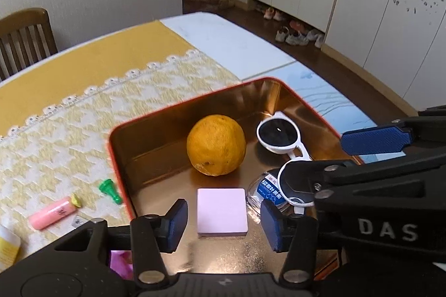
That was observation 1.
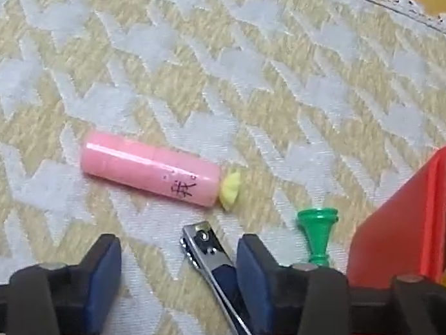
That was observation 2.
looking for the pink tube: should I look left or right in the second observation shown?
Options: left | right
left
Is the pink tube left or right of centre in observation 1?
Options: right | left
left
